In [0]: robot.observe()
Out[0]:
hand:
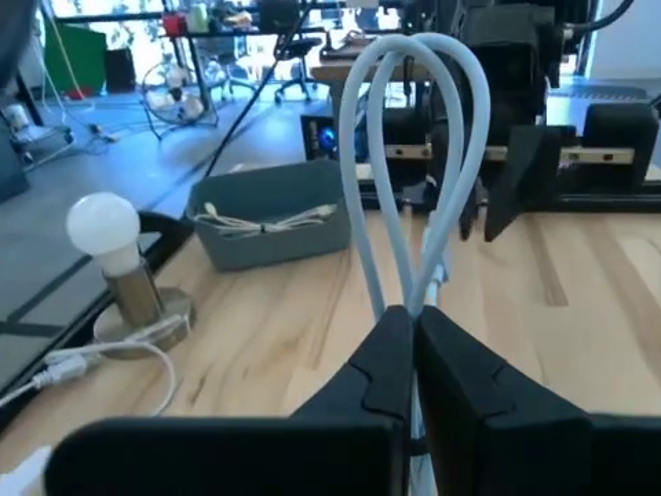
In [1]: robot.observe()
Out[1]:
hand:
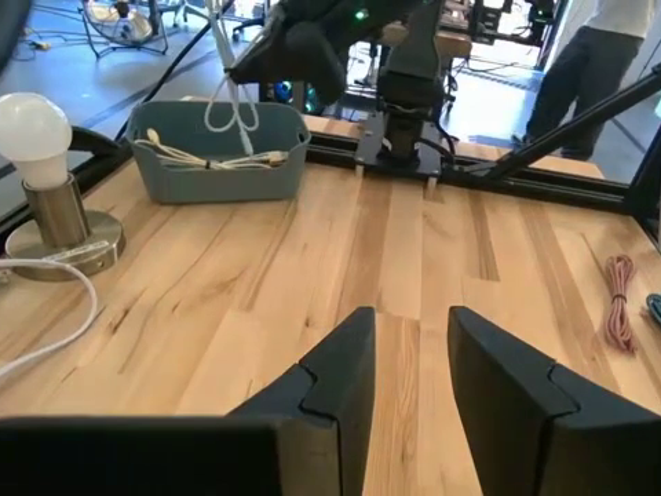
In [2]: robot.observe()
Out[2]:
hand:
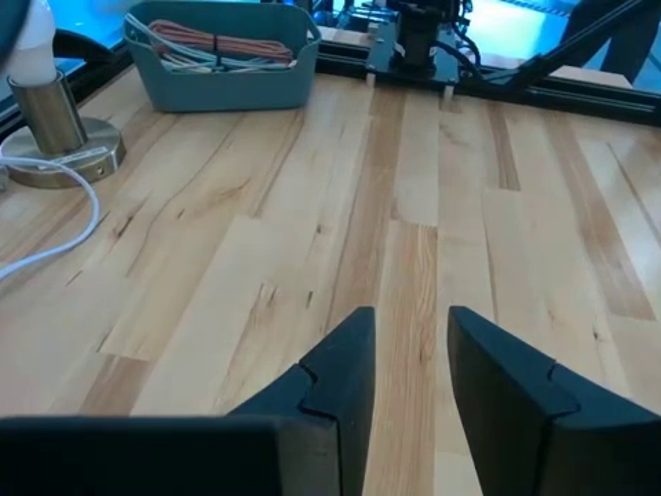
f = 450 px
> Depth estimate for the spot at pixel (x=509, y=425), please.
0.069 m or so.
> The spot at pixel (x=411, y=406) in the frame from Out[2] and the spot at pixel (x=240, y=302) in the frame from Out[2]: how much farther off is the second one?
About 0.078 m.
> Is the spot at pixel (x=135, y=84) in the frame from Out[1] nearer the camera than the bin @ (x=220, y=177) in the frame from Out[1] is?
no
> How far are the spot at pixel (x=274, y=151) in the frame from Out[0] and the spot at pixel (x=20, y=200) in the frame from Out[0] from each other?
Somewhere around 1.738 m.
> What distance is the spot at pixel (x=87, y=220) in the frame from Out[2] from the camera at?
Looks like 0.468 m.
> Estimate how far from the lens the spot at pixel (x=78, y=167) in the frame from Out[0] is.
Looks like 3.681 m.
